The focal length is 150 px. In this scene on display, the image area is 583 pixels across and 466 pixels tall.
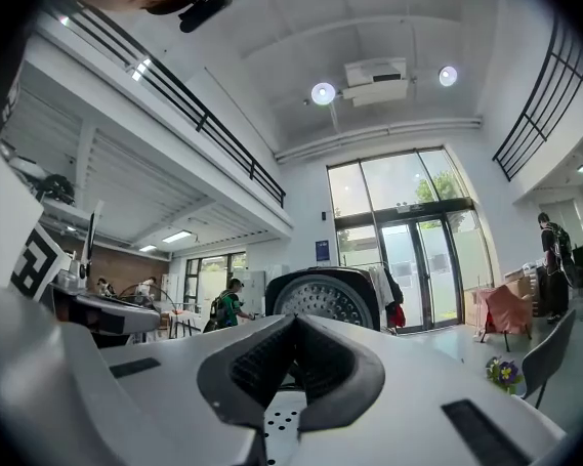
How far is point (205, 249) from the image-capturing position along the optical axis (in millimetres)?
4796

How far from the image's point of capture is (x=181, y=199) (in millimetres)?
2383

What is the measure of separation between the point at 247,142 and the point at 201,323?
507.4 cm

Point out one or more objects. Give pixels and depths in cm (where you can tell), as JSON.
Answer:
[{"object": "tray", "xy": [277, 421]}, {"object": "lid", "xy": [325, 295], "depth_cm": 30.7}]

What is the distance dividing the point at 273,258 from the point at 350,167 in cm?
317.0

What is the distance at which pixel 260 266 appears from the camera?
3765mm

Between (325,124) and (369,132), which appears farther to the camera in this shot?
(325,124)

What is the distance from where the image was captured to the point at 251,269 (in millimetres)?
3745

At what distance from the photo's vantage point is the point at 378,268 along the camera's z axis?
2.514m

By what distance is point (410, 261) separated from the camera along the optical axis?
2670mm

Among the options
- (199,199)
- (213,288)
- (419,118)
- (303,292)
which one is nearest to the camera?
(303,292)

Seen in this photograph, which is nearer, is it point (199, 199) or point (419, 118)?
point (199, 199)

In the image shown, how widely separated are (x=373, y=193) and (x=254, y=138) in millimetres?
3146

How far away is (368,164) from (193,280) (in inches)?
272.73

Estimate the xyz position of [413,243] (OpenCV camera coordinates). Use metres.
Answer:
(2.568, 0.192, 2.741)

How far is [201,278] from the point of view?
4.995 metres

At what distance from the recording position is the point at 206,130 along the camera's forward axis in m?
1.922

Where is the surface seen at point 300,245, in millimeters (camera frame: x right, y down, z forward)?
(209, 279, 3515)
